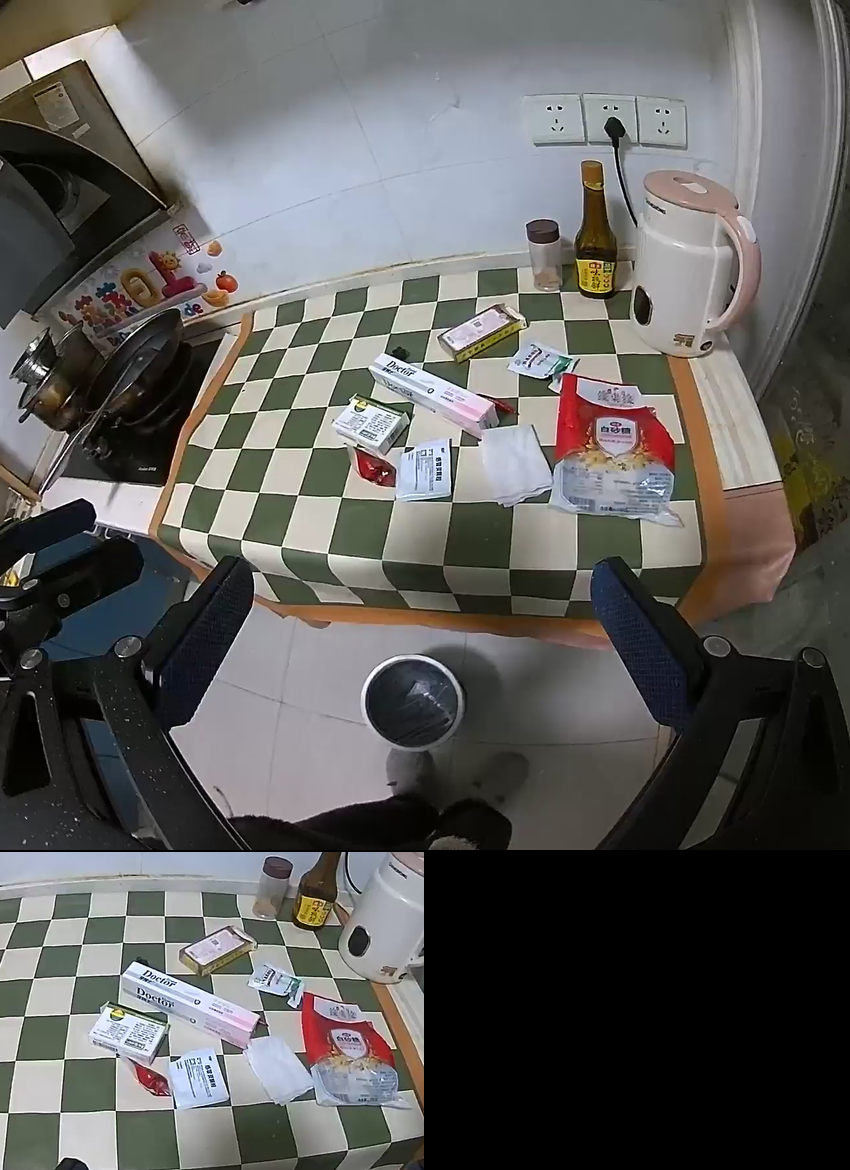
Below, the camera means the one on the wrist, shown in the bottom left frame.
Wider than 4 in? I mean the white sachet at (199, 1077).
No

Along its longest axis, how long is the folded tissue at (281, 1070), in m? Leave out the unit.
0.100

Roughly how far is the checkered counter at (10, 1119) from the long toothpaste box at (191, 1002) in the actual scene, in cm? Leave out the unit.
28.6

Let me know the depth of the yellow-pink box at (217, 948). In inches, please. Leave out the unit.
24.2

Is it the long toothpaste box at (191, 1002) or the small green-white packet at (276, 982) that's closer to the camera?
long toothpaste box

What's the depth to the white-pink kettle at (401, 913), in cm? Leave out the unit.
55.1

